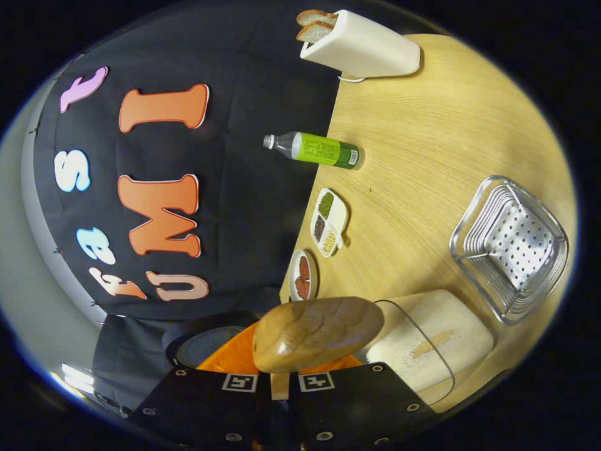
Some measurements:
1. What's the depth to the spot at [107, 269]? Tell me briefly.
The spot at [107, 269] is at a depth of 0.644 meters.
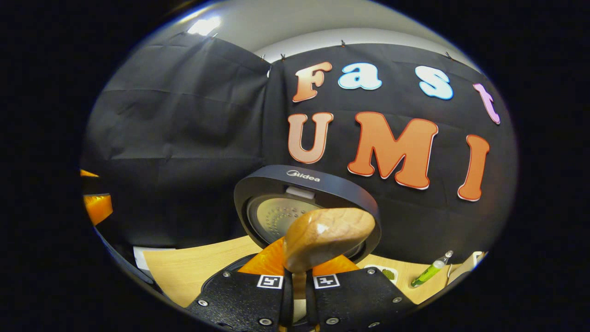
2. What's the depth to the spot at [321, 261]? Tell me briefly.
The spot at [321, 261] is at a depth of 0.073 meters.
